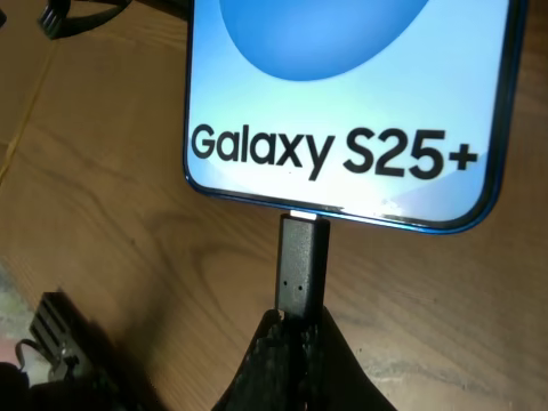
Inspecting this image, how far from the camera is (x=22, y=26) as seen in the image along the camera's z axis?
2.307ft

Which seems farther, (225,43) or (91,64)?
(91,64)

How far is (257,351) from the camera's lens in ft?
0.234

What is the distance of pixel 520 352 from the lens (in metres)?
0.222

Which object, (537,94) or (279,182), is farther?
(537,94)

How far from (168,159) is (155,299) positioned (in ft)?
0.551

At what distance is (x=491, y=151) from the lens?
65 mm

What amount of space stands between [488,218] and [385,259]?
7.7 centimetres

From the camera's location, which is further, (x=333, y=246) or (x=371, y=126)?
(x=333, y=246)

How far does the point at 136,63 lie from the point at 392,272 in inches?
18.73

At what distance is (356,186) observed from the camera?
76 millimetres

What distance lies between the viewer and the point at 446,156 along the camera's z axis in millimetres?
68

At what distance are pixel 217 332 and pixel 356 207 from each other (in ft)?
1.053

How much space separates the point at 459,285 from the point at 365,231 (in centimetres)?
7.9

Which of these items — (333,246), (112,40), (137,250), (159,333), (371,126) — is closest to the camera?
(371,126)

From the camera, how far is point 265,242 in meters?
0.350

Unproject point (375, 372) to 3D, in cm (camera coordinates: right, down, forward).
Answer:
(7.5, 12.3, 26.9)

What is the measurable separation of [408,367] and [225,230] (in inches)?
8.29

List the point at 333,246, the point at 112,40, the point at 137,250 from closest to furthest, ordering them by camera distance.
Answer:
the point at 333,246 < the point at 137,250 < the point at 112,40

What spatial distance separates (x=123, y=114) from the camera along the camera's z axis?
54.2 centimetres

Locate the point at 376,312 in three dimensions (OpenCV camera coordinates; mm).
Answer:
(78, 81, 278)

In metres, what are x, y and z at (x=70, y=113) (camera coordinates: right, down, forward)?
(-0.349, -0.158, 0.644)

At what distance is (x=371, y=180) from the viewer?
7.4 centimetres
